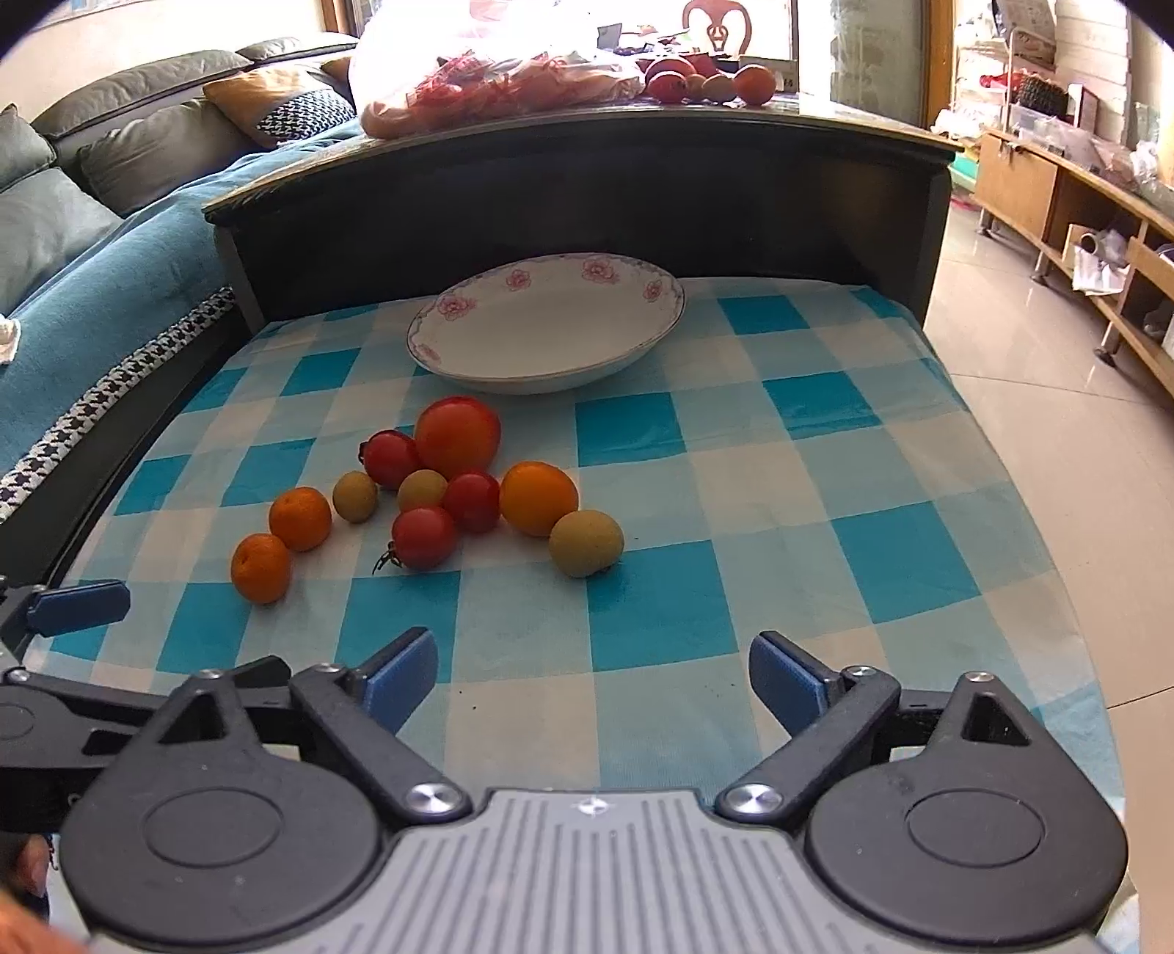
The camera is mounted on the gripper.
**Is the little yellow-green fruit located at (585, 541) narrow enough to go between the gripper's fingers at their full opening of 7.6 centimetres?**
Yes

**For the longer red tomato located at (458, 432) to reach the location of the little yellow-green fruit located at (585, 541), what distances along the camera's left/right, up/down and forward/back are needed? [centimetres] Roughly is fine.**
6 centimetres right / 5 centimetres down / 4 centimetres back

